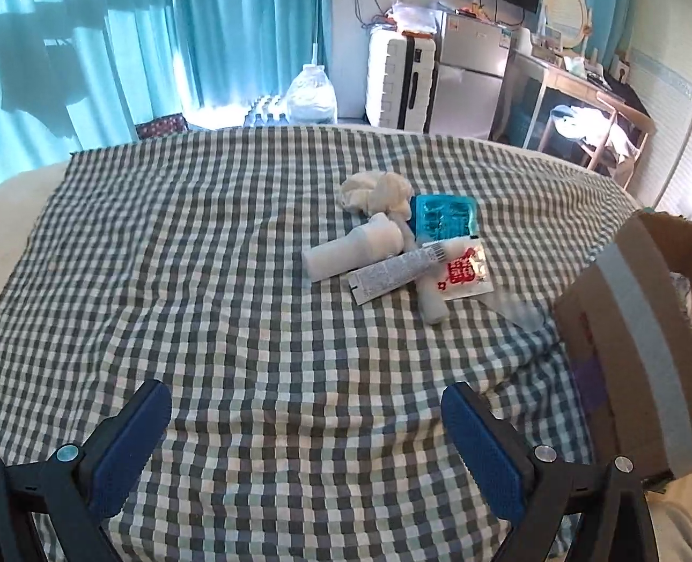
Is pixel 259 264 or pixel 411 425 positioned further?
pixel 259 264

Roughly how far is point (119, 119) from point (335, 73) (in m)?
1.272

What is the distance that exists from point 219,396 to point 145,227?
0.230 meters

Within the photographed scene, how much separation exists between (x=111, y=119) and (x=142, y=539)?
139.7cm

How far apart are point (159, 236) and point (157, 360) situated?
0.507 feet

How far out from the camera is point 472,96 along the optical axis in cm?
150.5

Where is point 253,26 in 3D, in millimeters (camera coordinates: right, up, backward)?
(-489, 1520, -1476)

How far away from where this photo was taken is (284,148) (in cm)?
42.6

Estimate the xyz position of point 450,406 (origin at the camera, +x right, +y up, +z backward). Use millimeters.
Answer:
(37, -42, -104)

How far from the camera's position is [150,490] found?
18.1 centimetres

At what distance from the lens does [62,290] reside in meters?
0.280

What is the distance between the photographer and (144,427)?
75 millimetres

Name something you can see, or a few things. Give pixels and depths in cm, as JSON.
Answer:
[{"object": "white bottle", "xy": [356, 251], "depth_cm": 31.4}, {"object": "red-and-white sachet", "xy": [466, 271], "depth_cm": 32.1}, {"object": "teal blister pack", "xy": [444, 215], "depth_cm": 34.7}, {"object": "crumpled white cloth", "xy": [375, 191], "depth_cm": 34.2}, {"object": "printed tube", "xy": [396, 271], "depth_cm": 30.5}, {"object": "checked cloth", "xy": [222, 298], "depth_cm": 29.8}]

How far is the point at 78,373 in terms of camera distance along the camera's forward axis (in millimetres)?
230

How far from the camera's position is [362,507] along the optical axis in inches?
7.89

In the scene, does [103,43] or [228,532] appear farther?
[103,43]

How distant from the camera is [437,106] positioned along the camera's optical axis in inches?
61.39

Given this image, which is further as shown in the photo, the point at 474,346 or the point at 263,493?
the point at 474,346
